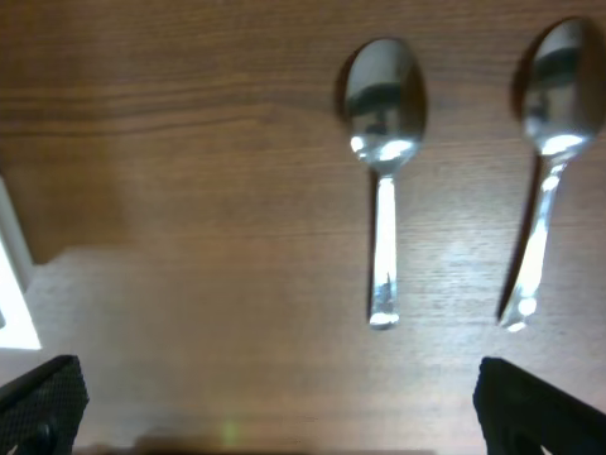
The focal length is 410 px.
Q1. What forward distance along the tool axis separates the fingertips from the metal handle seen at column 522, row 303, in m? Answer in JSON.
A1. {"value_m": 0.154}

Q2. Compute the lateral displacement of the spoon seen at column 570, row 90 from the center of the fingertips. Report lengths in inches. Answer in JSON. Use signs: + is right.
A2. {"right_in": 5.8}

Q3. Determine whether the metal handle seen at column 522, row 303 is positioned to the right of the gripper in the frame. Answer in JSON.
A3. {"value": true}

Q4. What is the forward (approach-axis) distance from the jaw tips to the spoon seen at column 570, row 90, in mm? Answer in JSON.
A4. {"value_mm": 142}

